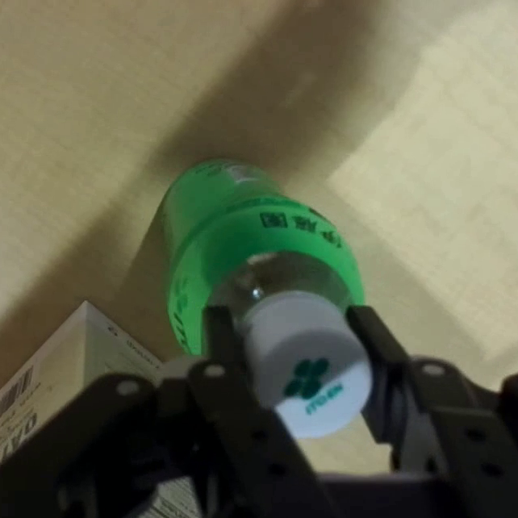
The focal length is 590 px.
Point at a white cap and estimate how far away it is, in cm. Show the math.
Location: (302, 345)
Endpoints: (272, 296), (339, 429)
Size in pixels = √((339 - 272)² + (429 - 296)²) = 149 px
Actual size ≈ 3.8 cm
Distance from the camera = focal length · actual size / size in pixels = 590 · 3.8 / 149 = 15.0 cm
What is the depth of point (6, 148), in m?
0.315
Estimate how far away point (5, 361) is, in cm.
35.3
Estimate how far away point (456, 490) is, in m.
0.088
